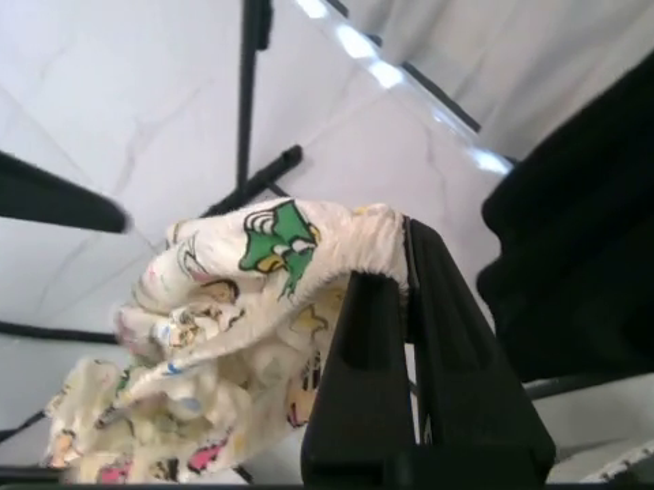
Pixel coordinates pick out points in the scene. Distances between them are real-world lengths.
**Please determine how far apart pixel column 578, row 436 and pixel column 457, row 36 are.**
108.8 centimetres

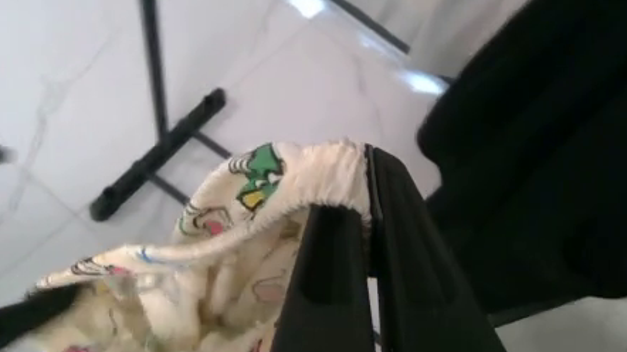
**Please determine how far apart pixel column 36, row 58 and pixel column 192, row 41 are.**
36.2 centimetres

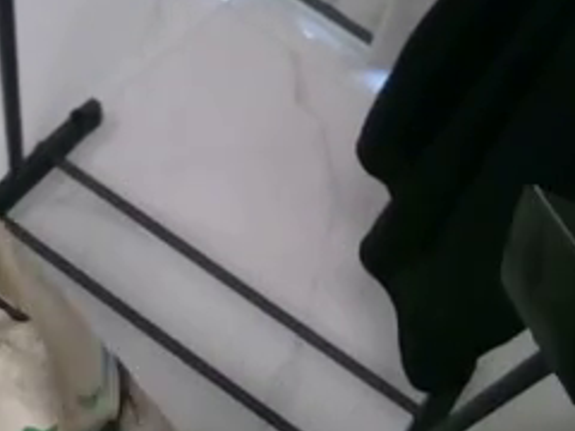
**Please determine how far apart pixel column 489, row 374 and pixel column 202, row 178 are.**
54.3 centimetres

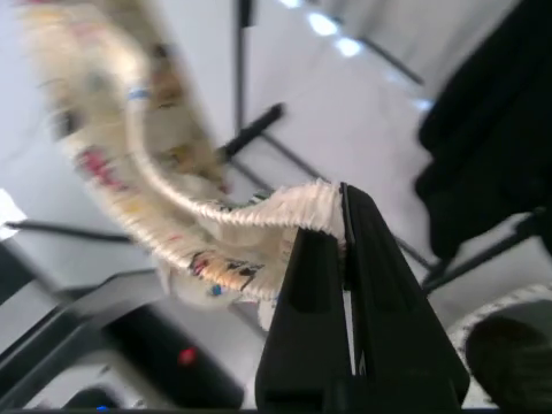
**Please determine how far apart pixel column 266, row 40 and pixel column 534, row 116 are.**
118.1 centimetres

